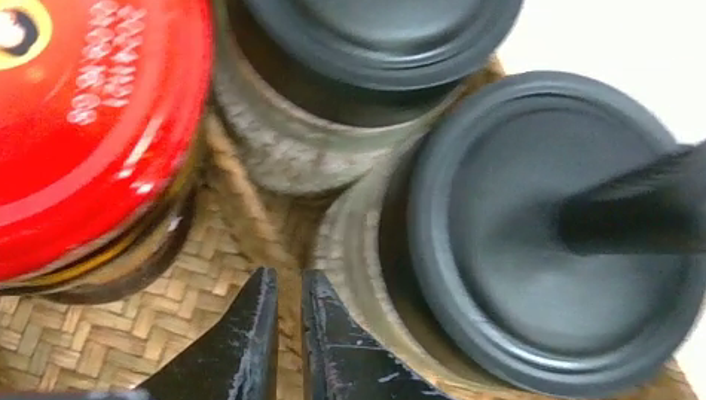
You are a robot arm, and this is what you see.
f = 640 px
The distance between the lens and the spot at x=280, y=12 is 121 mm.
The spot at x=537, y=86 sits 127 mm from the camera.
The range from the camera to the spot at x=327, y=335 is 103 mm.
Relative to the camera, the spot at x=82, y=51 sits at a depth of 113 mm.
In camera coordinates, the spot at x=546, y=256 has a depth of 114 mm.
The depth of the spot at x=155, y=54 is 114 mm.
